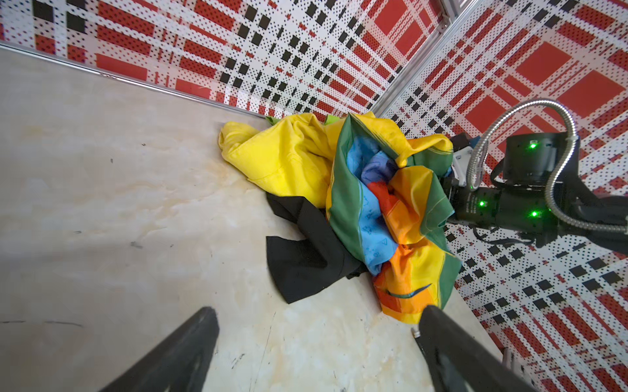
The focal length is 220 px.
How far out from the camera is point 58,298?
0.574 feet

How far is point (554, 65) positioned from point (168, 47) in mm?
831

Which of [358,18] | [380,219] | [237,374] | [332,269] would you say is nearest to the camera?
[237,374]

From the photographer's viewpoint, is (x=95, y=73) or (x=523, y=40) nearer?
(x=95, y=73)

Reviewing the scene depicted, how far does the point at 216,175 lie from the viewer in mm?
345

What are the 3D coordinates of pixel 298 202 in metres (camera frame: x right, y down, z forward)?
(-0.031, 0.012, 0.350)

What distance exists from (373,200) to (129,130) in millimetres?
354

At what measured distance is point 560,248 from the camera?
507mm

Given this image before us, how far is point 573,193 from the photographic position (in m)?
0.264

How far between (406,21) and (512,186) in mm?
498

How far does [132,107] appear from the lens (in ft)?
1.091

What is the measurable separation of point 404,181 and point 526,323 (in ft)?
1.829

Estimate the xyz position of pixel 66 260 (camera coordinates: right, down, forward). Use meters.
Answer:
(-0.218, 0.054, 0.191)

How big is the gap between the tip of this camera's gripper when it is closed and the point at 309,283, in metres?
0.207

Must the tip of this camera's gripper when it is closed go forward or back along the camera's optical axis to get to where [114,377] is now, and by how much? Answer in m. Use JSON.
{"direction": "forward", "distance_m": 0.073}

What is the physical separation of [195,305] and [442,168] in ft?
1.173

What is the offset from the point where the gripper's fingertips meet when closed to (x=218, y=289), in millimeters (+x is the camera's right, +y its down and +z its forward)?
(-111, 49, 153)

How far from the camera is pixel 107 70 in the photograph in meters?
0.369

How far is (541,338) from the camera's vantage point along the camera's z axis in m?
0.529

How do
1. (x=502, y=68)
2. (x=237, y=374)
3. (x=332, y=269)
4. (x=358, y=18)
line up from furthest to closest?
(x=502, y=68)
(x=358, y=18)
(x=332, y=269)
(x=237, y=374)

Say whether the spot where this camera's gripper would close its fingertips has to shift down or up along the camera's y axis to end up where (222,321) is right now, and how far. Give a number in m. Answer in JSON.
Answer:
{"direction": "down", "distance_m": 0.075}

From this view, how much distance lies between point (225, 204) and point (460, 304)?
0.608 metres

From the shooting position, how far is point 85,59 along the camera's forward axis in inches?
14.04

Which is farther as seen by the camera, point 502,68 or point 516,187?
point 502,68

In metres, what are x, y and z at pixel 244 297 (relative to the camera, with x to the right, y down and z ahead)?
(-0.086, 0.115, 0.260)

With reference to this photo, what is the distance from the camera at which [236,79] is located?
50.6 centimetres

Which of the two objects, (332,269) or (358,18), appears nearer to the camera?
(332,269)
